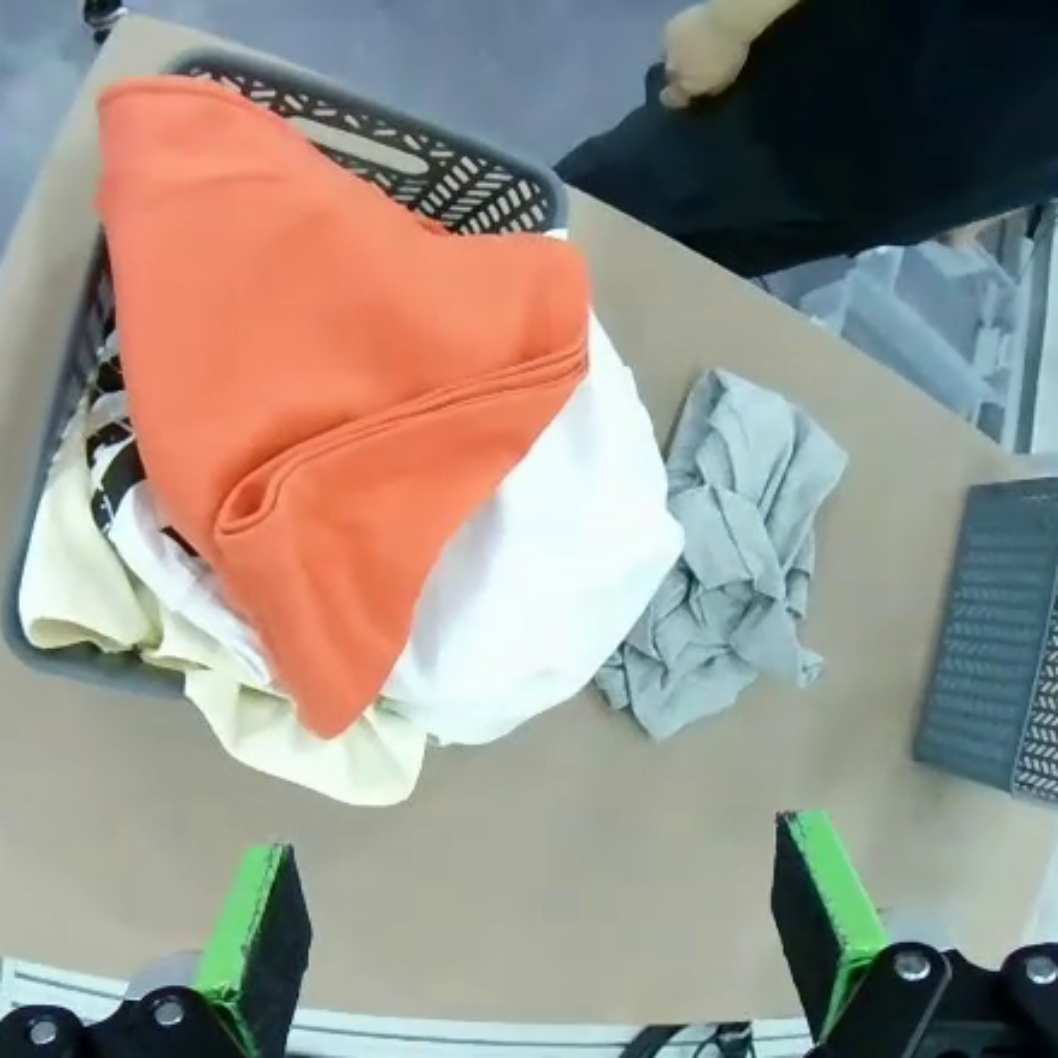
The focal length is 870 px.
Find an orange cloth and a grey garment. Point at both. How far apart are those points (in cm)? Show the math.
Orange cloth: pixel (345, 367), depth ~ 33.5 cm
Grey garment: pixel (757, 468), depth ~ 59.8 cm
Offset in the image plane ~ 24.4 cm
Depth offset = 59.8 - 33.5 = 26.3 cm
Total distance = sqrt(offset in the image plane**2 + depth offset**2) = sqrt(24.4**2 + 26.3**2) = 35.9 cm
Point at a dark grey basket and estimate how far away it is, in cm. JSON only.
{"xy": [1025, 700], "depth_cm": 64.6}
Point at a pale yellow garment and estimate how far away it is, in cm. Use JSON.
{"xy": [78, 596], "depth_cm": 33.4}
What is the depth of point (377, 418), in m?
0.335
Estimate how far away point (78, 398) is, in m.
0.366
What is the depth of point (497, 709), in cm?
41.7
